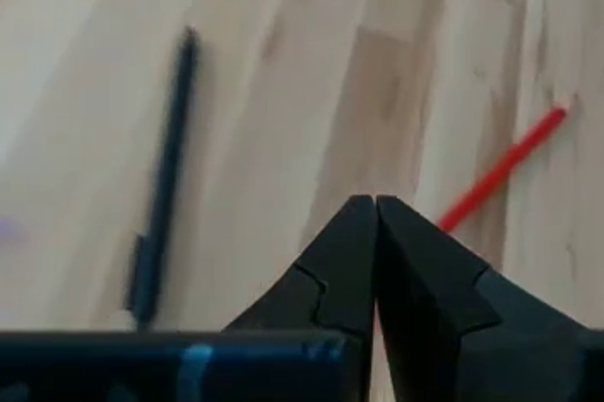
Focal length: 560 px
Side of the thin red stick at (498, 168) with respect to the end effector: left or right?
right
In gripper-forward terms, how far away is the thin red stick at (498, 168) from the tips, in mm? Leave out the unit.
143
